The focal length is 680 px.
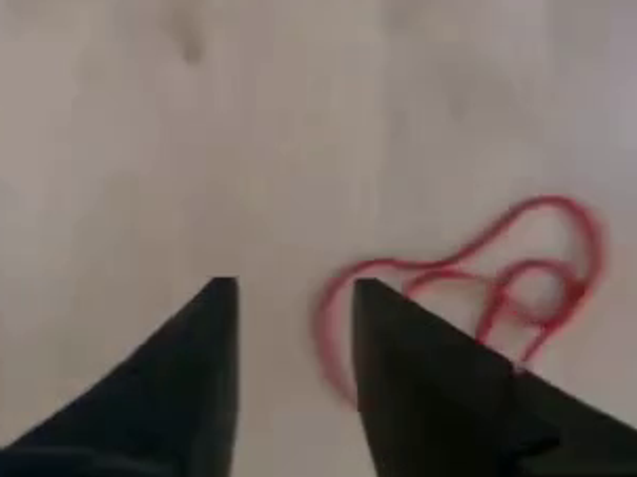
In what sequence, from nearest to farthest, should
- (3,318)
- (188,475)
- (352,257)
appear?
(188,475) < (3,318) < (352,257)

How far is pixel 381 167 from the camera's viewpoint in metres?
0.176

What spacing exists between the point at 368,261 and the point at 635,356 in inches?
3.06

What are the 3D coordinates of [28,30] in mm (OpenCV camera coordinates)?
(-69, -49, 150)

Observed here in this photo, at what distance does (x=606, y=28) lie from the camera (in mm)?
195

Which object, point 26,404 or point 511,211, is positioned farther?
point 511,211

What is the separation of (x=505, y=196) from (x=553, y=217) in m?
0.015

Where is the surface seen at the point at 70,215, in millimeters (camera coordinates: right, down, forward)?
(-58, -5, 153)

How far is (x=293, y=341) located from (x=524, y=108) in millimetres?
87

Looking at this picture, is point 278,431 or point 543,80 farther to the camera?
point 543,80

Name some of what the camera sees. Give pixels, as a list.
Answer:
- thin red rubber band (490, 288)

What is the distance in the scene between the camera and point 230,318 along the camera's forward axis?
90mm

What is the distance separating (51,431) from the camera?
0.193 ft

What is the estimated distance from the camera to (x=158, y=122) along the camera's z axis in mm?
159

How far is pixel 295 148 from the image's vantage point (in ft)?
0.555

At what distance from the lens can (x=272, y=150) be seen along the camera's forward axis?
6.60 inches

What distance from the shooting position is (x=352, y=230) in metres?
0.173

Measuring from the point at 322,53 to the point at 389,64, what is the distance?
1.8 cm
